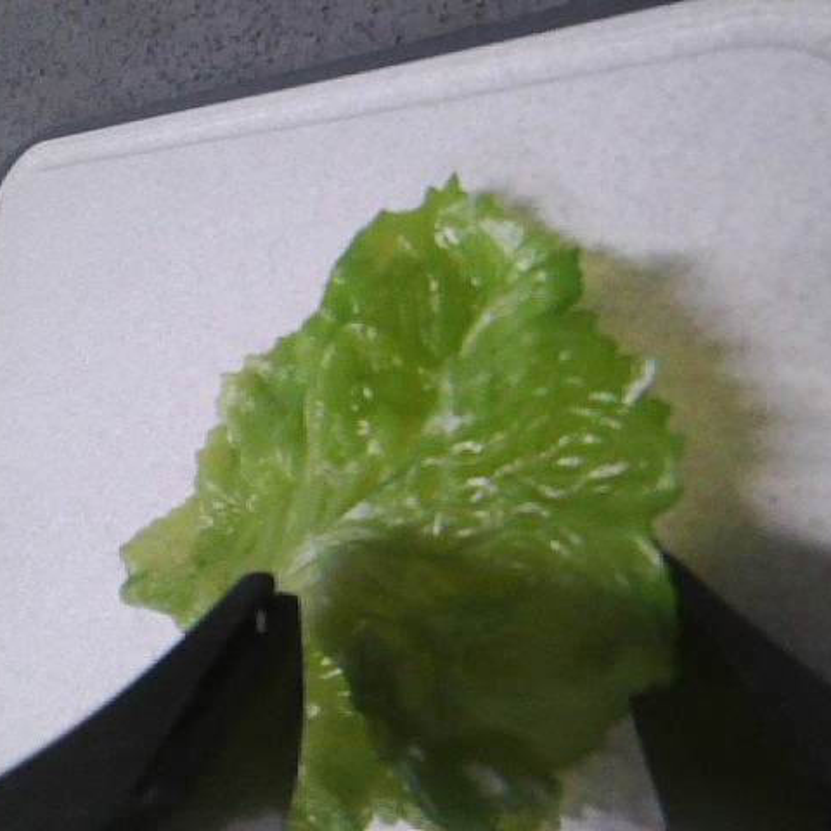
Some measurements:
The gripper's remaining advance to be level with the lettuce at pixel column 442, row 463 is 1.8 centimeters.
